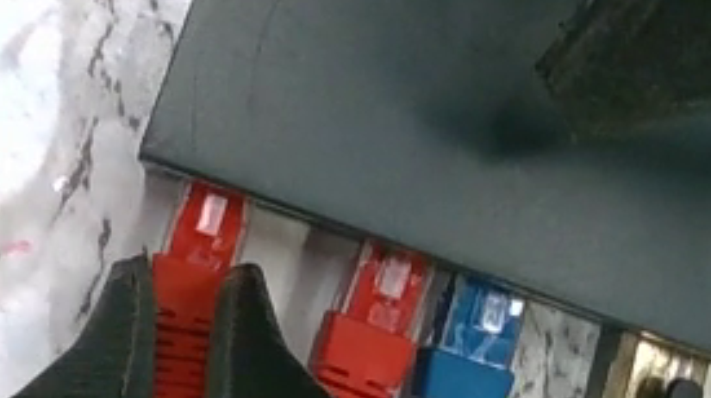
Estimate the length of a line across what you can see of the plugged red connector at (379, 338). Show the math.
Actual size: about 1.4 cm
Edge pixels: (329, 314), (413, 354)
Apparent size = sqrt((413 - 329)^2 + (354 - 314)^2) = 93 px
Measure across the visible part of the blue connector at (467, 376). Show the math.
Actual size: about 1.4 cm
Edge pixels: (418, 363), (510, 389)
Apparent size = sqrt((510 - 418)^2 + (389 - 363)^2) = 96 px
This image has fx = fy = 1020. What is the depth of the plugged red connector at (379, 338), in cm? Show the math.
Distance from the camera = focal length * actual size / apparent size = 1020 * 1.4 / 93 = 15.4 cm
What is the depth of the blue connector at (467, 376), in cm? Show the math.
Distance from the camera = focal length * actual size / apparent size = 1020 * 1.4 / 96 = 14.9 cm
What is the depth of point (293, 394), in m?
0.095
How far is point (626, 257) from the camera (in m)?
0.141
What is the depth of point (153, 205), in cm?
16.7
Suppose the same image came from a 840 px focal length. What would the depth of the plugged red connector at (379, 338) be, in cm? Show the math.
Distance from the camera = focal length * actual size / apparent size = 840 * 1.4 / 93 = 12.6 cm
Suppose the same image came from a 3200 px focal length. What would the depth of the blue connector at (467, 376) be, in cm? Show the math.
Distance from the camera = focal length * actual size / apparent size = 3200 * 1.4 / 96 = 46.7 cm
